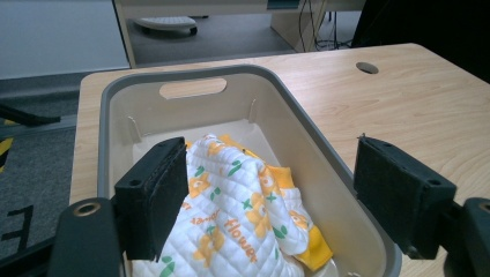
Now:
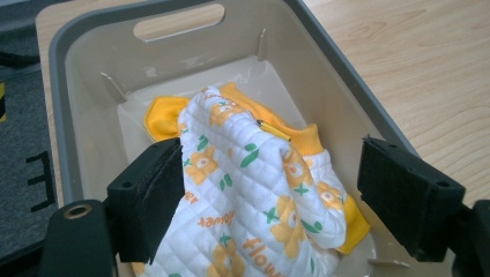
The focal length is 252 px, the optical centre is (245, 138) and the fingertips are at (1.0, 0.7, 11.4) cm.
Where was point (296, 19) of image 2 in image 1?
[276, 92]
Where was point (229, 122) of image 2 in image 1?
[222, 151]
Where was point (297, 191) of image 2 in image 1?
[268, 198]
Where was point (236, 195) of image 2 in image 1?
[222, 195]
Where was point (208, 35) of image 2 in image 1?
[212, 100]
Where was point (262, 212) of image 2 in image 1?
[240, 202]
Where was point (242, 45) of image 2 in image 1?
[236, 110]
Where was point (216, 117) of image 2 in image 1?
[213, 149]
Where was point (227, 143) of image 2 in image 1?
[219, 165]
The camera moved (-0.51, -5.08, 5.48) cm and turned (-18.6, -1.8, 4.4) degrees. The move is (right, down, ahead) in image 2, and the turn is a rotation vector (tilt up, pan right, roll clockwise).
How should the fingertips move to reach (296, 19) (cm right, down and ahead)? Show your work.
In image 1: (276, 92)
Lens distortion: small
Corrected for the turn = (276, 92) rotated by (18.6, 1.8, -4.4) degrees = (281, -5)
Parallax in y = -5 - 19 = -24 px
Pixels from centre = -5 - 138 = -143 px
Depth = (focal length · move down - pixels from centre · move ahead) / parallax = (252 · (-5.08) - (-143) · 5.48) / (-24) = (-1280.16 - (-783.64)) / (-24) = -496.52 / (-24) = 20.7 cm
Right of the camera = (x - centre x) · depth / focal length = (296 - 245) · 20.7 / 252 = 4.2 cm
Down from the camera = (y - centre y) · depth / focal length = (19 - 138) · 20.7 / 252 = -9.8 cm
From the fingertips = (right, down, depth) - fingertips = (4.2, -9.8, 20.7) - (1.0, 0.7, 11.4) = (3.2, -10.5, 9.3) cm
Would closing now pinch that exact spot? no
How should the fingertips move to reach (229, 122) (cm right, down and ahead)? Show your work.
In image 1: (222, 151)
Lens distortion: small
Corrected for the turn = (222, 151) rotated by (18.6, 1.8, -4.4) degrees = (227, 69)
Parallax in y = 69 - 122 = -53 px
Pixels from centre = 69 - 138 = -69 px
Depth = (focal length · move down - pixels from centre · move ahead) / parallax = (252 · (-5.08) - (-69) · 5.48) / (-53) = (-1280.16 - (-378.12)) / (-53) = -902.04 / (-53) = 17.0 cm
Right of the camera = (x - centre x) · depth / focal length = (229 - 245) · 17.0 / 252 = -1.1 cm
Down from the camera = (y - centre y) · depth / focal length = (122 - 138) · 17.0 / 252 = -1.1 cm
From the fingertips = (right, down, depth) - fingertips = (-1.1, -1.1, 17.0) - (1.0, 0.7, 11.4) = (-2.1, -1.8, 5.6) cm
Would closing now pinch that exact spot? no
